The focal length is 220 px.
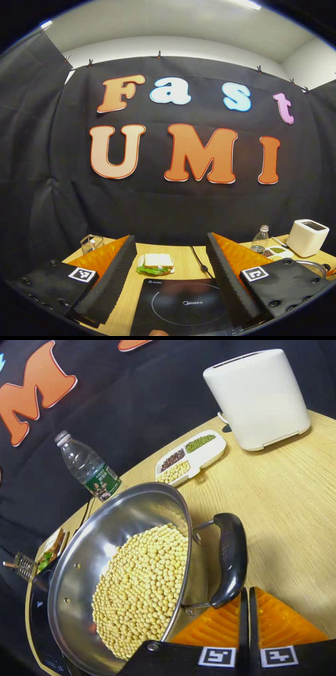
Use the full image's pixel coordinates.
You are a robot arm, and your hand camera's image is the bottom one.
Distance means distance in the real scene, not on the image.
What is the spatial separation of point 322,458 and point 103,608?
34.7cm

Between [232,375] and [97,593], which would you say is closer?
[232,375]

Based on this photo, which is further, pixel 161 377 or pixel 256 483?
pixel 161 377

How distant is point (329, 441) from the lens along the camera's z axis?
0.193 meters

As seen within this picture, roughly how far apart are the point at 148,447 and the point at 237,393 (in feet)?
1.493

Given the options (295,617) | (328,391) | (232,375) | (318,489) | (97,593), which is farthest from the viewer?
(328,391)

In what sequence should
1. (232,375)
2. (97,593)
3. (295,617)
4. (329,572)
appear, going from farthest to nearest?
(97,593) > (232,375) > (329,572) > (295,617)

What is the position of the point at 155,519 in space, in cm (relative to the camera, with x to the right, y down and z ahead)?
(-1.7, 1.6, 28.2)

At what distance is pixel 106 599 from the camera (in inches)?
9.84

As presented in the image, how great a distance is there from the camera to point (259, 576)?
15.2 cm

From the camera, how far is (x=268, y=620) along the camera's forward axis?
86 millimetres

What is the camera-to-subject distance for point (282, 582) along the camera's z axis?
135 mm

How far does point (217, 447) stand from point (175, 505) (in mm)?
162

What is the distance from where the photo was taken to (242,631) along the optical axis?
0.270ft

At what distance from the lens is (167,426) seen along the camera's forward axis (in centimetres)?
59.1

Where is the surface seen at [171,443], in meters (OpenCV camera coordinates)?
(0.002, -0.193, 0.547)

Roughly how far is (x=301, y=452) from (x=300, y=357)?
0.468 m

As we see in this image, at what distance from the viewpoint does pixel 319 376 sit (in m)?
0.374

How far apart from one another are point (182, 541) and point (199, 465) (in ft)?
0.488

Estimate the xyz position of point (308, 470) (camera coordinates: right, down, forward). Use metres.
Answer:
(0.150, -0.048, 0.188)

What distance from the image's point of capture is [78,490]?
0.697 m

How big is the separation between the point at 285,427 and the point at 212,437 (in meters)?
0.173

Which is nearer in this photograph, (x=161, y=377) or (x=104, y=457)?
(x=161, y=377)
